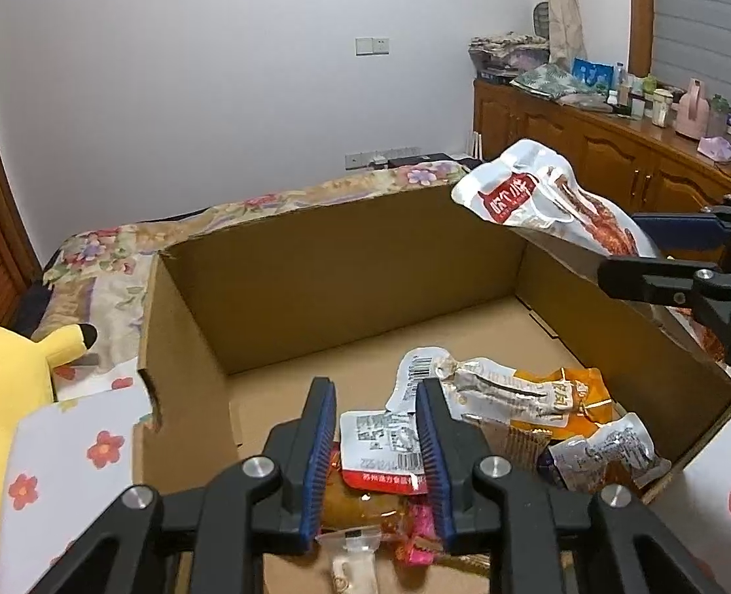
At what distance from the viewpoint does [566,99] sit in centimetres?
139.0

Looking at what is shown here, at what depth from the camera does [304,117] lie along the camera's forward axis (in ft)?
5.918

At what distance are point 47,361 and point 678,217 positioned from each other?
0.765 m

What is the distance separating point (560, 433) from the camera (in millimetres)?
241

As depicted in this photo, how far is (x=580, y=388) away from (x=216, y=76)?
1.863 m

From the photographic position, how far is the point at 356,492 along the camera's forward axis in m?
0.198

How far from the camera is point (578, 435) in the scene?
23.8 cm

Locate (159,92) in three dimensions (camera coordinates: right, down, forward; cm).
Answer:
(-94.5, -91.9, 148.3)

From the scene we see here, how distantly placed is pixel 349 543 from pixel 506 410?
0.455 ft

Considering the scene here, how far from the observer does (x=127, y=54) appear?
131.5 cm

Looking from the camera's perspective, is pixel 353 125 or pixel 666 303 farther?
pixel 353 125

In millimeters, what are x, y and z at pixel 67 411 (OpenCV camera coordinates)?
(-265, 104, 275)

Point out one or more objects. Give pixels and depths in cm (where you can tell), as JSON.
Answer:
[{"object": "wooden sideboard", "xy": [595, 147], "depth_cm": 130.0}, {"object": "small clear-and-white packet", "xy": [356, 585]}, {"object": "open cardboard box", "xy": [353, 271], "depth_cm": 29.5}]

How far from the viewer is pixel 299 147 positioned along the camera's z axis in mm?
1891

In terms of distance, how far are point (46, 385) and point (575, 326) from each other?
697 mm

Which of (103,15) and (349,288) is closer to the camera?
(349,288)

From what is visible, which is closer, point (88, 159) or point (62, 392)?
point (62, 392)

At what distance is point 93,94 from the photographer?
4.442ft
